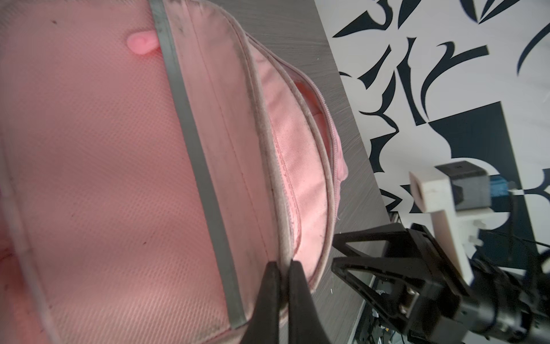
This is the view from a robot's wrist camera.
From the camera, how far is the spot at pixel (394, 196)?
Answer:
64.2 cm.
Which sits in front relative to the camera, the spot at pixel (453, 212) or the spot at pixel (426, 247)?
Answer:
The spot at pixel (453, 212).
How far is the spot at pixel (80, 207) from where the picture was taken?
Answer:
11.6 cm.
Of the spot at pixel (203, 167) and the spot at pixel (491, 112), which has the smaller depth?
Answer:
The spot at pixel (203, 167).
